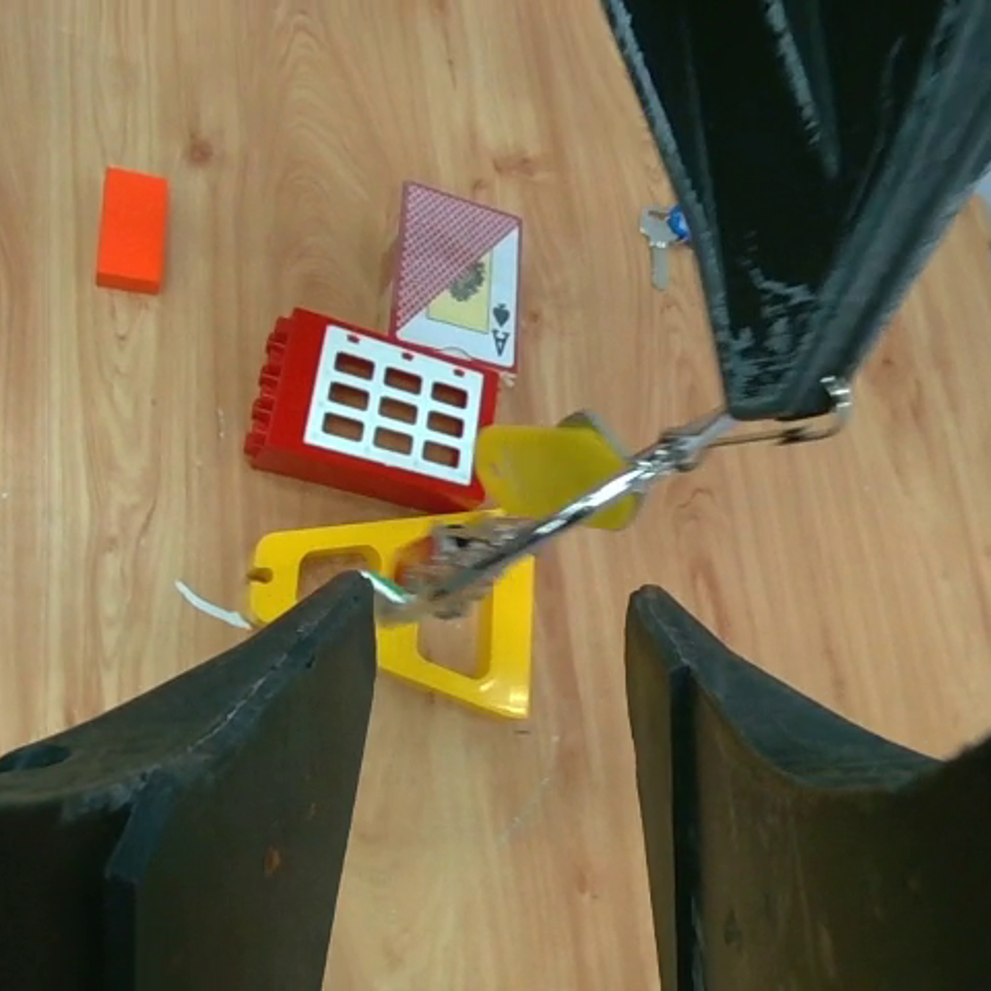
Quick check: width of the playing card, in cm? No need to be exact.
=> 6 cm
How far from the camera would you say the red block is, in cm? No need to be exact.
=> 38 cm
